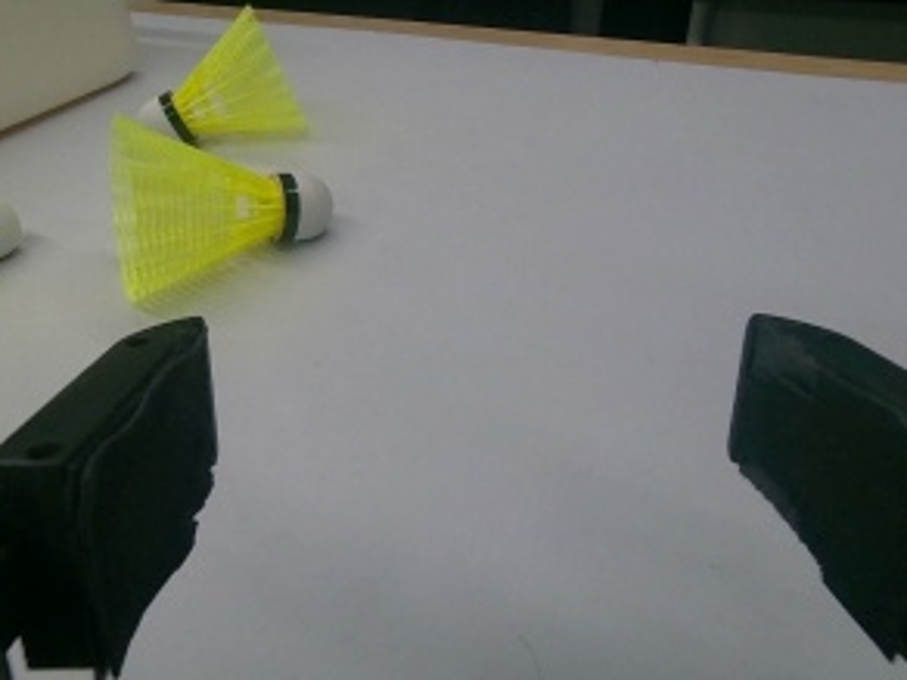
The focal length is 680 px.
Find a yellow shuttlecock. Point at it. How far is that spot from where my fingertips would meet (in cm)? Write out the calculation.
Where the fingertips would meet: at (468, 346), depth ≈ 11.2 cm
Yellow shuttlecock: at (203, 209), depth ≈ 23.6 cm
Ahead = object depth - fingertip depth = 23.6 - 11.2 = 12.4 cm
Right of the fingertips ≈ -8.3 cm
Down from the fingertips ≈ -4.1 cm
Distance = √(ahead² + right² + down²) = √(12.4² + (-8.3)² + (-4.1)²) = 15.5 cm
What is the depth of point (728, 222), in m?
0.267
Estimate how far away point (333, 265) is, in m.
0.255
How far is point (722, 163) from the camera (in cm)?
30.6
